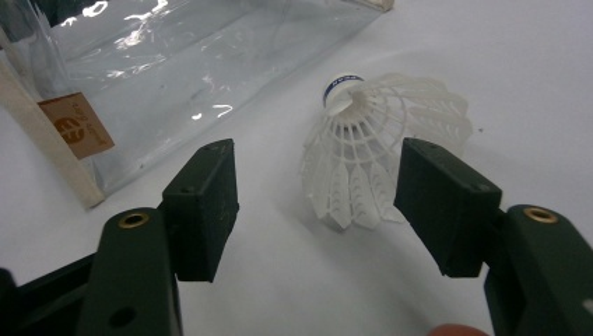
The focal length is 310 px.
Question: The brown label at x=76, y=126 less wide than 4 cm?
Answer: yes

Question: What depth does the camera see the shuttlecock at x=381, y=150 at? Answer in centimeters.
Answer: Around 15.0 cm.

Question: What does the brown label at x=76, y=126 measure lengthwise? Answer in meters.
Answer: Somewhere around 0.030 m.

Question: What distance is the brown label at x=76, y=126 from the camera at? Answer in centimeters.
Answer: Approximately 14.1 cm.

